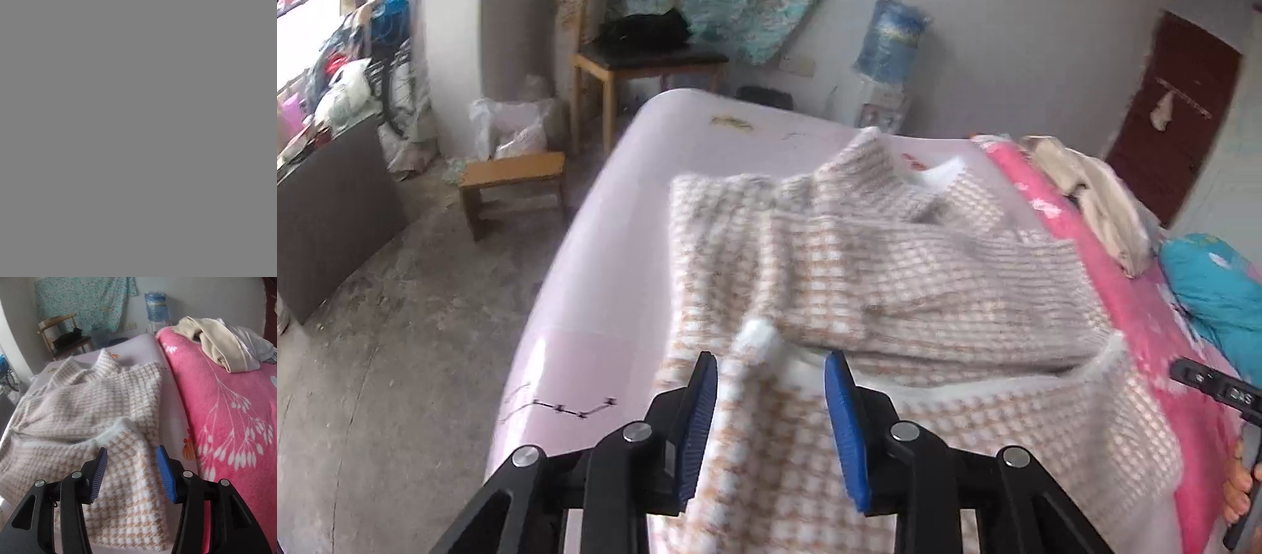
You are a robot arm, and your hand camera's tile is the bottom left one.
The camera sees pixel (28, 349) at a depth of 38.8 in.
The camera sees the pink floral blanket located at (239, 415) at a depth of 7.2 in.
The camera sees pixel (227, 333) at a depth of 11.0 in.
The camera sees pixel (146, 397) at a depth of 9.1 in.
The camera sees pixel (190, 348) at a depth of 12.8 in.
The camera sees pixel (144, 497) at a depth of 5.2 in.
